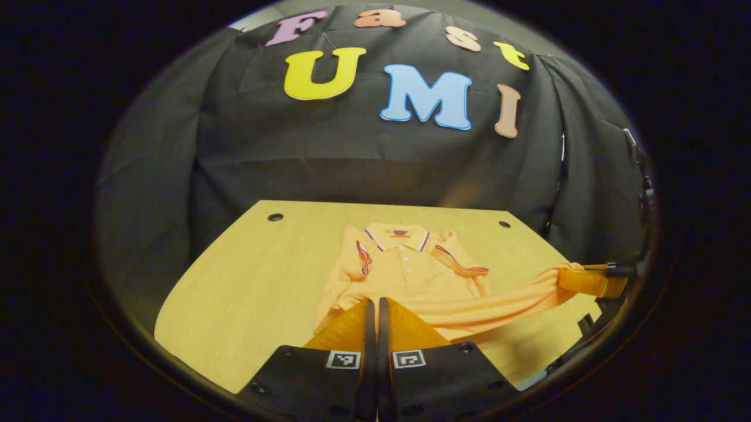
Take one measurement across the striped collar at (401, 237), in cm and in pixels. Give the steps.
Physical size ≈ 16.6 cm
Edge pixels: (369, 236), (427, 239)
Size in the image = √((427 - 369)² + (239 - 236)²) = 58 px
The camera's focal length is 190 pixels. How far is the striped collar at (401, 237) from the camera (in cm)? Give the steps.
Depth = focal length × physical size / size in the image = 190 × 16.6 / 58 = 54.4 cm
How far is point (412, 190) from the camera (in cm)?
79.0
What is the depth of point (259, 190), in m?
0.770
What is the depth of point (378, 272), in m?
0.394
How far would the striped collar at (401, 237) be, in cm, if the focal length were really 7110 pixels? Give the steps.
Depth = focal length × physical size / size in the image = 7110 × 16.6 / 58 = 2034.9 cm
